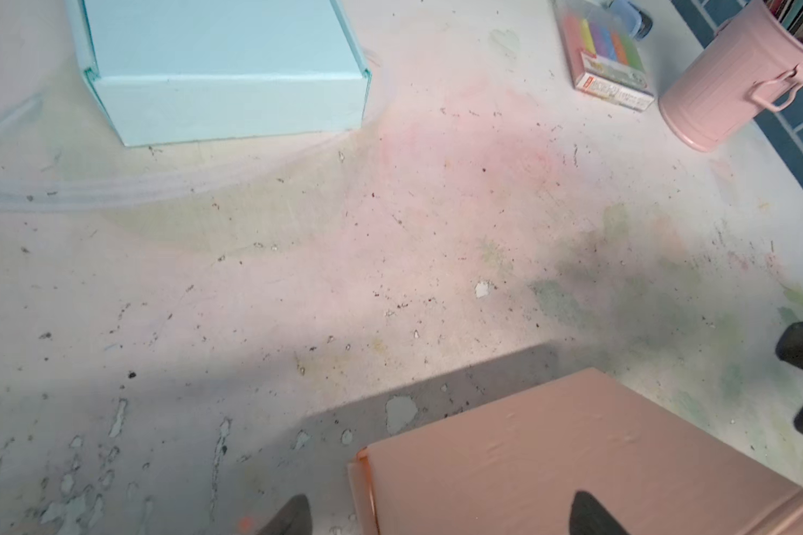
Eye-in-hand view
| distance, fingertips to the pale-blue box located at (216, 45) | 10.3 in |
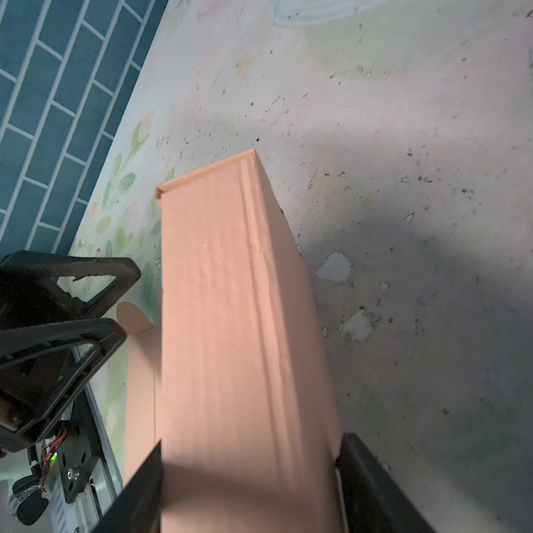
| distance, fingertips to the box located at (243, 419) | 0.9 in |
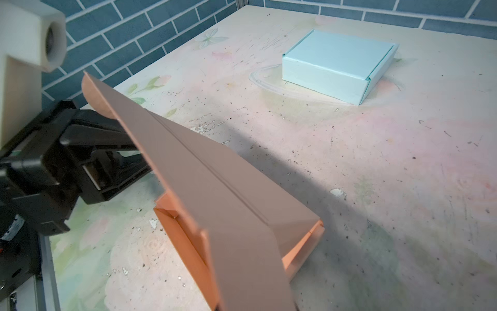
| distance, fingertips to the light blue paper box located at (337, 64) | 11.8 in |
